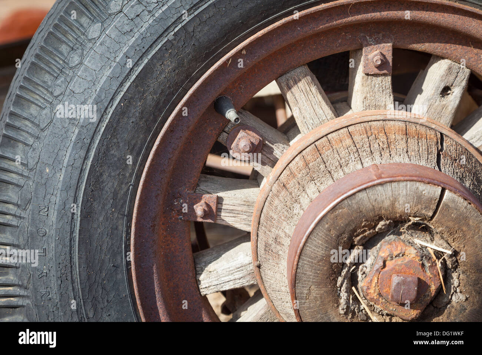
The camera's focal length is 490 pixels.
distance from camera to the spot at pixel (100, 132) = 489 mm
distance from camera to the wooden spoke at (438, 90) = 525 mm
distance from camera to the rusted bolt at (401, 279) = 472 mm
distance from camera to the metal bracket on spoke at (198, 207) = 526 mm
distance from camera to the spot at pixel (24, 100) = 495 mm
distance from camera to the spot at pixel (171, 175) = 519 mm
